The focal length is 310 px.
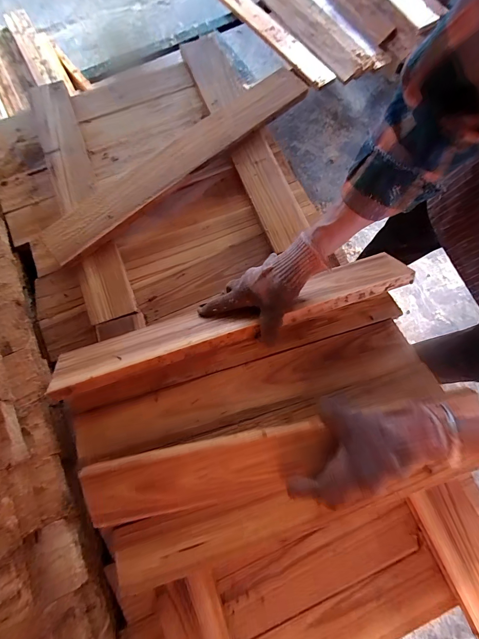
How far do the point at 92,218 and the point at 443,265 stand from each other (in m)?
1.058

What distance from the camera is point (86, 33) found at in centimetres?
149.8

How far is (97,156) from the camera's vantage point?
1.906ft

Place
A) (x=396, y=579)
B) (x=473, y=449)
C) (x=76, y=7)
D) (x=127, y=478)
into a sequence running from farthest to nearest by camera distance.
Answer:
(x=76, y=7) > (x=396, y=579) > (x=127, y=478) > (x=473, y=449)

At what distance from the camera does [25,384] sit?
399 millimetres

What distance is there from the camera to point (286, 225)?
0.515 meters

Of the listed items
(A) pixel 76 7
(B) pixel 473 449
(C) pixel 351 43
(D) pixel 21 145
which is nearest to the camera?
(B) pixel 473 449

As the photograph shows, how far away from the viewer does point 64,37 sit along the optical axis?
5.018 ft

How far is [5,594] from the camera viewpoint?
0.900 feet

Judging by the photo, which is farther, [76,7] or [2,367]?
[76,7]

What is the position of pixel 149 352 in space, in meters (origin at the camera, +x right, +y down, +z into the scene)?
(-0.114, 0.042, 0.395)

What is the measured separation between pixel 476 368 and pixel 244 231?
482 millimetres

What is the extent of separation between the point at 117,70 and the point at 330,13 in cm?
77.3

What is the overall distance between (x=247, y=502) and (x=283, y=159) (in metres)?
0.563

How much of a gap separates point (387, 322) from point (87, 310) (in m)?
0.462

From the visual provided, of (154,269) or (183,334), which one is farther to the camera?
(154,269)

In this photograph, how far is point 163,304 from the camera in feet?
1.644

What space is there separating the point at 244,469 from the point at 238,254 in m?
0.328

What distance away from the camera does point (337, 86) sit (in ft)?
4.019

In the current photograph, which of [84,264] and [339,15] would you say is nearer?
[84,264]

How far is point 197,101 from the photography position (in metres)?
0.621

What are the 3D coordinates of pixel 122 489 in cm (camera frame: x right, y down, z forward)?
(-13.6, 19.7, 36.1)

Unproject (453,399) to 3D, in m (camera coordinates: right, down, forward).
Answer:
(0.251, 0.094, 0.366)
